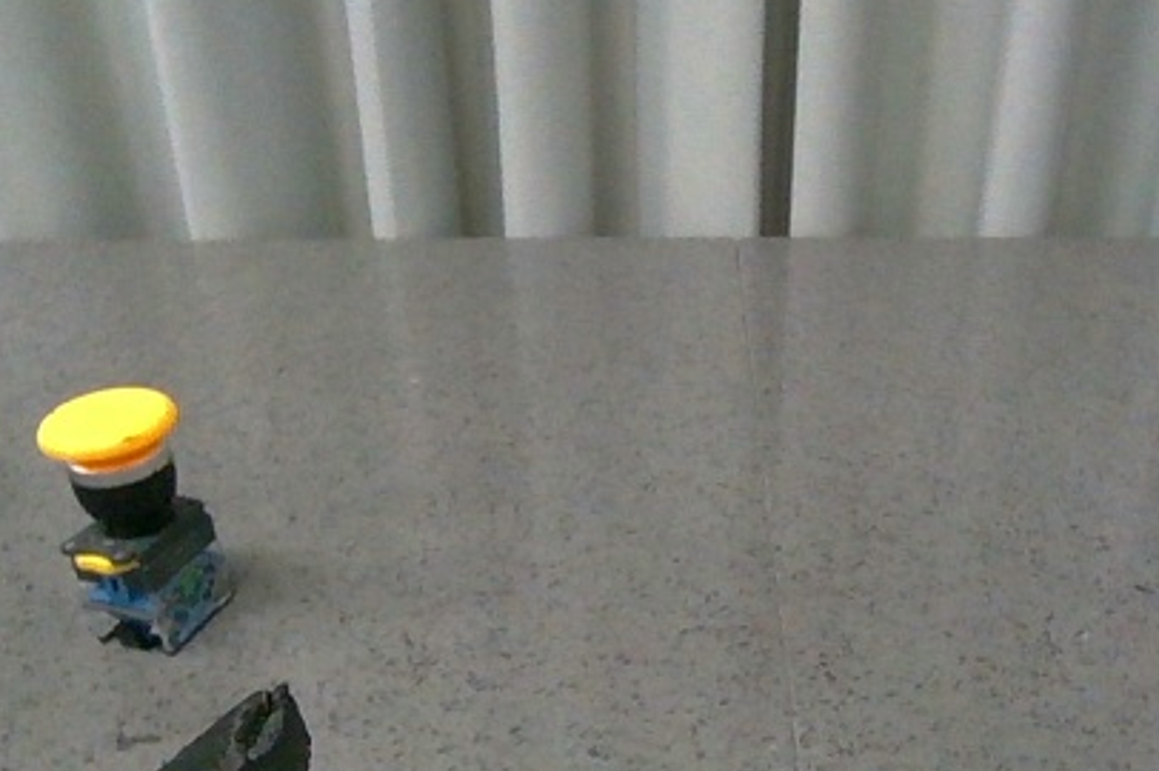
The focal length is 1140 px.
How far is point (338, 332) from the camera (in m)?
0.574
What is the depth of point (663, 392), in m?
0.514
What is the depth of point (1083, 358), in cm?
54.0
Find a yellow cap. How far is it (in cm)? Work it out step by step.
Pixel: (118, 426)
Endpoints: (38, 429), (172, 429)
Apparent size = 172 - 38 = 134 px
Physical size ≈ 3.7 cm
Depth = focal length * physical size / apparent size = 1140 * 3.7 / 134 = 31.5 cm
